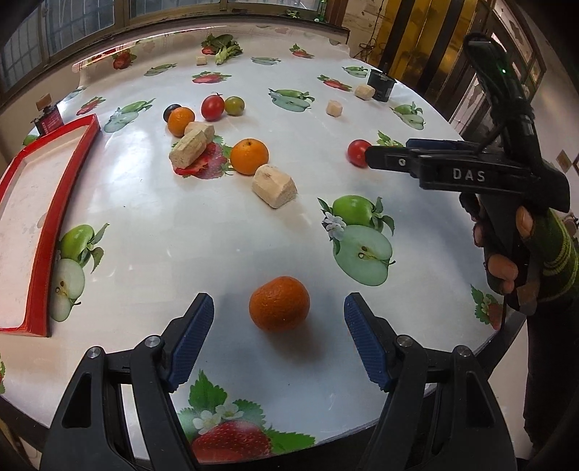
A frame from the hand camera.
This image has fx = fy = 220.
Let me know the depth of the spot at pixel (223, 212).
About 17.9 centimetres
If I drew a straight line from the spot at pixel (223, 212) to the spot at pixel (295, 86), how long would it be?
About 31.5 centimetres
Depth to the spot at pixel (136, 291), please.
About 13.4 centimetres
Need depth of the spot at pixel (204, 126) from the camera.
About 20.4 centimetres
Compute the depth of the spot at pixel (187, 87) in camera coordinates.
About 30.4 centimetres
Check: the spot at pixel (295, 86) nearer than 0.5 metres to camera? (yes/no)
Yes
